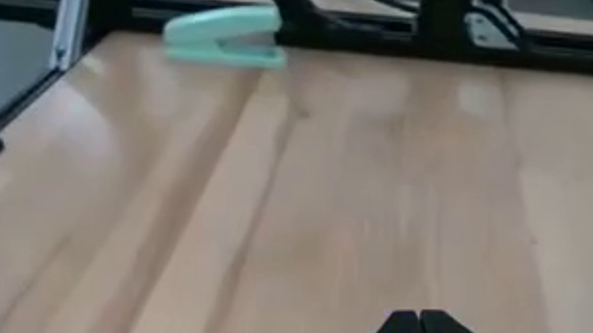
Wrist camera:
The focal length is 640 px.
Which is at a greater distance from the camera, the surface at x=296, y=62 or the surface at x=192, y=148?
As for the surface at x=296, y=62 and the surface at x=192, y=148, the farther away is the surface at x=296, y=62.

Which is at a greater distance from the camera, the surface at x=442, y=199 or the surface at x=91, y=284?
As for the surface at x=442, y=199 and the surface at x=91, y=284, the farther away is the surface at x=442, y=199.

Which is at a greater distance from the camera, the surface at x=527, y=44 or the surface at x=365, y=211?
As for the surface at x=527, y=44 and the surface at x=365, y=211, the farther away is the surface at x=527, y=44.

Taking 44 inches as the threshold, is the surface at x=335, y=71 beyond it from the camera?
no

